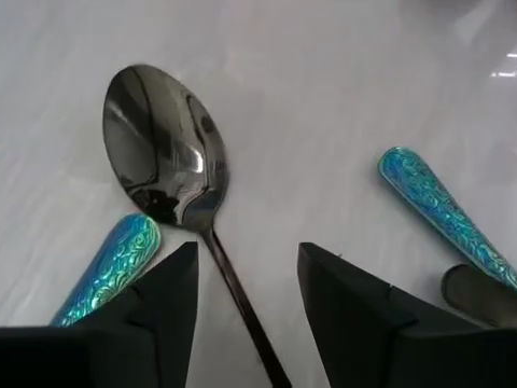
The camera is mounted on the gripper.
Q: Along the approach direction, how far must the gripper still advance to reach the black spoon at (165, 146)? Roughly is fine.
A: 2 in more.
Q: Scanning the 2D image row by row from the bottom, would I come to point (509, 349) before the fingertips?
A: Yes.
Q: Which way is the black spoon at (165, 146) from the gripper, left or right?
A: My answer: left.
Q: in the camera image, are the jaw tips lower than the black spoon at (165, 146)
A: Yes.
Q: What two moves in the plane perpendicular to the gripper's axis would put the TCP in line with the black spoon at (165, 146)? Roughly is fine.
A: Move the gripper 1 in to the left and 1 in up.
